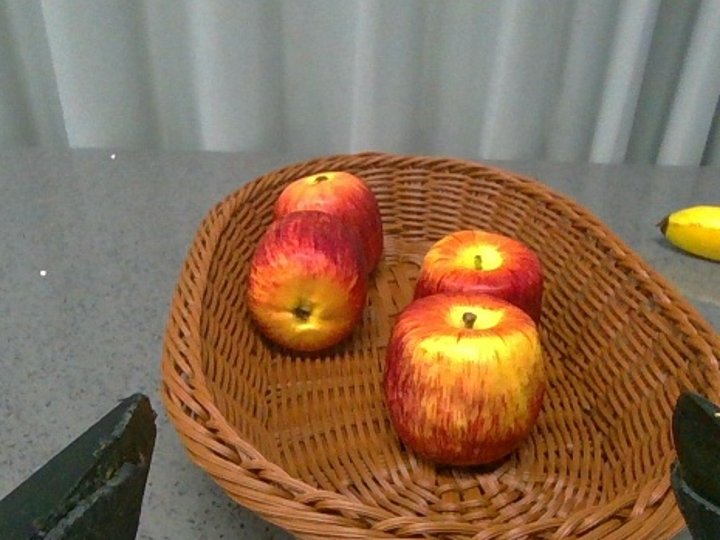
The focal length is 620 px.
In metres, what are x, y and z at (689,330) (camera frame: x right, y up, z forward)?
(0.145, -0.027, 0.273)

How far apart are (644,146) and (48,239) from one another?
0.610 m

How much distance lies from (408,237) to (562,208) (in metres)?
0.117

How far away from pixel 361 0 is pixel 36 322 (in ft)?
1.350

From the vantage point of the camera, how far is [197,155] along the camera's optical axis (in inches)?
25.74

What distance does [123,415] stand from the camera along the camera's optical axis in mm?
89

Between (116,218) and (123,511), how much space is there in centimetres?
46.2

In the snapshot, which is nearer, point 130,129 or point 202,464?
point 202,464

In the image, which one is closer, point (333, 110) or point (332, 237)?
point (332, 237)

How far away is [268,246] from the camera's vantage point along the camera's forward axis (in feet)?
1.041

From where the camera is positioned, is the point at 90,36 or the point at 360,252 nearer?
the point at 360,252

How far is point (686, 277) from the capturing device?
0.455 meters

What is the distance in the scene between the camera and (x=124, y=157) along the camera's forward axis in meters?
0.642

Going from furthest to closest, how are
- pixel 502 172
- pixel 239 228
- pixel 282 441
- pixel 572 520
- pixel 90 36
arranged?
pixel 90 36
pixel 502 172
pixel 239 228
pixel 282 441
pixel 572 520

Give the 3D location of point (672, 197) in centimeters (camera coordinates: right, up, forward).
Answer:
(29.9, 6.9, 59.3)

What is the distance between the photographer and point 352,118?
0.652m

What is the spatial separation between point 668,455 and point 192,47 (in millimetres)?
578

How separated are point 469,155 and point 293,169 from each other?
0.314 metres

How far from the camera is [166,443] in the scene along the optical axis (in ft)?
0.961

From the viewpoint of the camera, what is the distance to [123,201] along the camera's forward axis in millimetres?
542

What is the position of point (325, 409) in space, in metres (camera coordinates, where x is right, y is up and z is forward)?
(-0.017, -0.068, 0.303)

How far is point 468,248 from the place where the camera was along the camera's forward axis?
321 millimetres

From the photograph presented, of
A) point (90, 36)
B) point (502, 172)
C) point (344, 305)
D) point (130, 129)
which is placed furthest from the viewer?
point (130, 129)
